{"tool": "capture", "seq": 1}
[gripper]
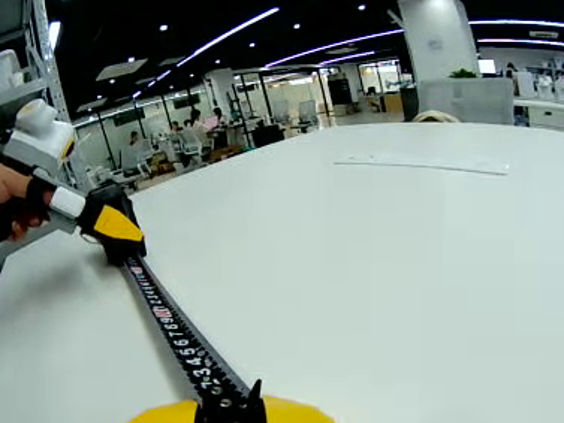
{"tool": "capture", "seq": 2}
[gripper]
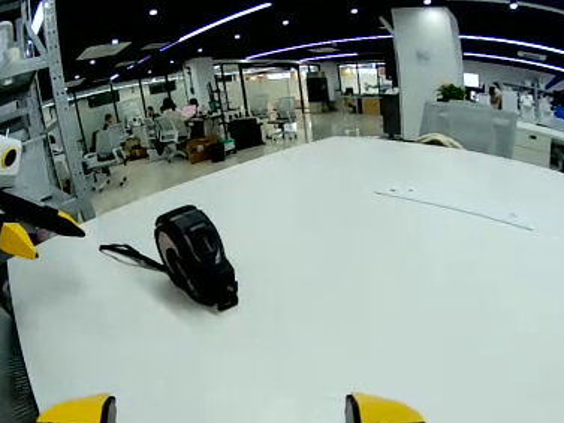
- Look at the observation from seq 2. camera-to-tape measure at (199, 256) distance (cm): 27.6
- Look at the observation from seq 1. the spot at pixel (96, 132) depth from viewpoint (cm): 487.4
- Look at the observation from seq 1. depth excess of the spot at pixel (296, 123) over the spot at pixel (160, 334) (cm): 534.4
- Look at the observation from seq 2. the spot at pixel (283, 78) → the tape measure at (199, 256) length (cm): 593.0
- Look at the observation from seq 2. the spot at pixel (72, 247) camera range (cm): 46.1
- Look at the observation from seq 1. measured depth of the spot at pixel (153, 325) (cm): 19.1
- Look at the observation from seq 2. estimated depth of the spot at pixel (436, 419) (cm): 15.5
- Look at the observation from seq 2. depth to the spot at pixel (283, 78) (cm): 562.6
